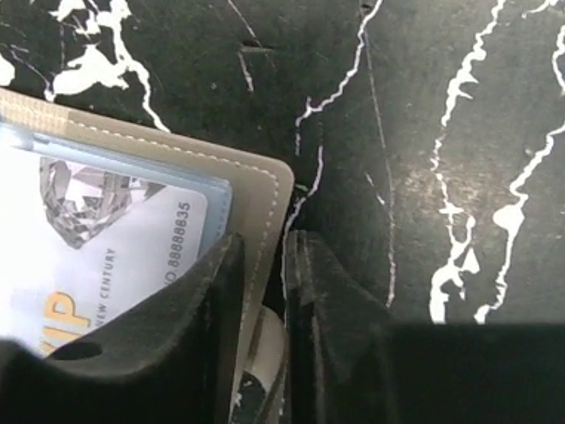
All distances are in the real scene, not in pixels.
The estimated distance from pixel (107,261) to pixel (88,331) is 21 mm.
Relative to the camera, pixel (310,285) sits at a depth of 104 mm.
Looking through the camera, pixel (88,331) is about 157 mm away.
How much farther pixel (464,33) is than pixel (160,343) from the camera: 55 mm.
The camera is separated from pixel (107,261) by 151 mm.
